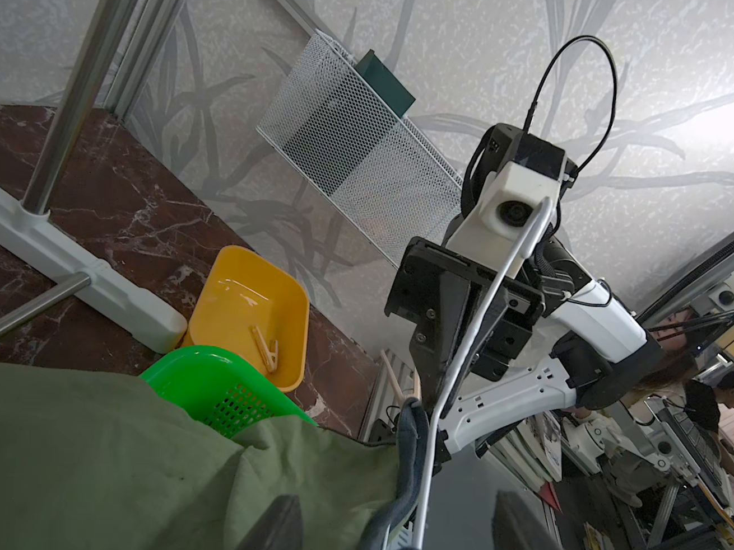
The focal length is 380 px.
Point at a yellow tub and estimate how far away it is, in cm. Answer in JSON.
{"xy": [252, 294], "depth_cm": 66.1}
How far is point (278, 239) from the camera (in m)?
0.827
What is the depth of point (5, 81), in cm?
56.1
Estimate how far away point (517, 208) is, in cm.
19.8
